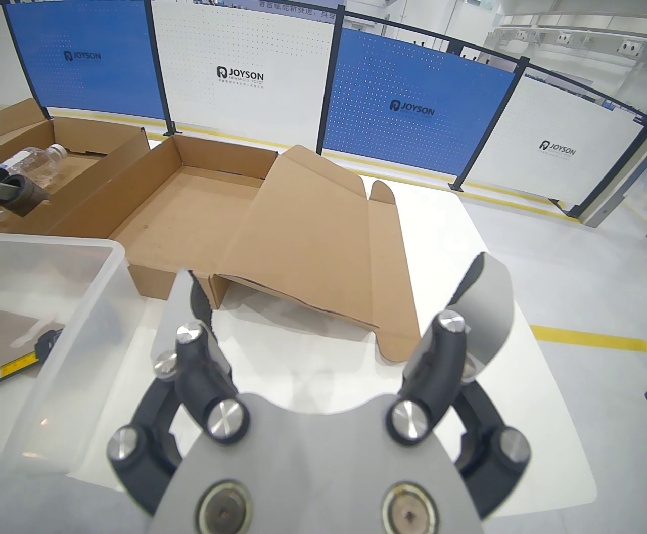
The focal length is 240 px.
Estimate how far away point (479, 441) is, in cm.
6.7
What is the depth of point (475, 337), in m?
0.082
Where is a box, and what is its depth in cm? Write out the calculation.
Location: (293, 227)
Endpoints: (99, 188), (407, 269)
Span in pixels = sqrt((407 - 99)^2 + (269 - 188)^2) = 318 px
Physical span: about 47.7 cm
Distance = focal length * physical span / span in pixels = 240 * 47.7 / 318 = 36.0 cm
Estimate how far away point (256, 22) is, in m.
1.722
